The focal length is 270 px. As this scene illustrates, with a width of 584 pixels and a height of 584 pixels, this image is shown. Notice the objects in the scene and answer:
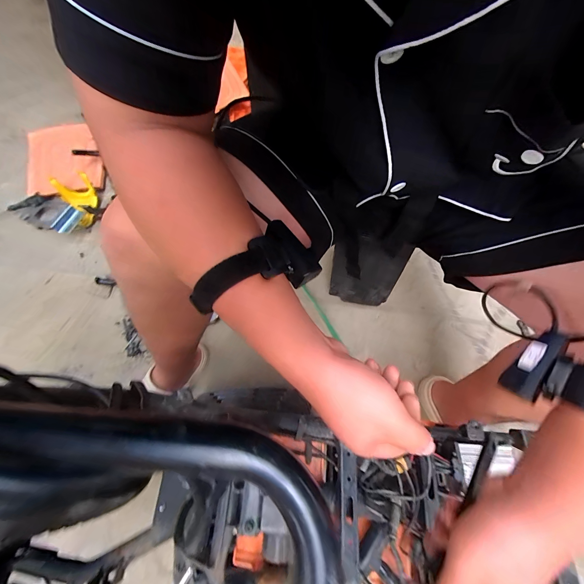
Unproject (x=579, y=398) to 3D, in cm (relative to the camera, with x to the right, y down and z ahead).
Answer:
(22.5, 8.3, 20.9)

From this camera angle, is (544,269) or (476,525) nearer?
(476,525)

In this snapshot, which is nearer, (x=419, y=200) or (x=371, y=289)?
(x=419, y=200)

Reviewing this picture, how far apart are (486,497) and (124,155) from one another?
400 millimetres

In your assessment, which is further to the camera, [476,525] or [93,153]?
[93,153]

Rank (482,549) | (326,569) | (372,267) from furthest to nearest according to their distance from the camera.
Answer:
(372,267)
(482,549)
(326,569)

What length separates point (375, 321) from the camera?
0.779 metres

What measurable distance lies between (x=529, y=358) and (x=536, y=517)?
12.7 cm

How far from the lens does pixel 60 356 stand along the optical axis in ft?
2.321

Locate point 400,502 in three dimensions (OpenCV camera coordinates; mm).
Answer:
(147, 287, 364)

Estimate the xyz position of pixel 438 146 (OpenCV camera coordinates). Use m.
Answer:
(0.141, -0.140, 0.258)

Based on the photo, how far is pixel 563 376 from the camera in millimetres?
230

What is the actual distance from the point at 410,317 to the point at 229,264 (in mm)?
706

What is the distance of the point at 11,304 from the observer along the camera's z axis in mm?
723

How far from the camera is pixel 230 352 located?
2.406 ft

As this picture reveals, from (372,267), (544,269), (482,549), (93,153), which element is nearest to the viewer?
(482,549)

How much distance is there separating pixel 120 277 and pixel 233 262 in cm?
16.8

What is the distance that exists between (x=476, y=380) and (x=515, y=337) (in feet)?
1.206

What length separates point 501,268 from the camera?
0.362 metres

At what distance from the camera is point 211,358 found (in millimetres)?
702

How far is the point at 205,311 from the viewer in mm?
238

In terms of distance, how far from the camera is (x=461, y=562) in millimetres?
204

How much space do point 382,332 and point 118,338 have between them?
0.734m
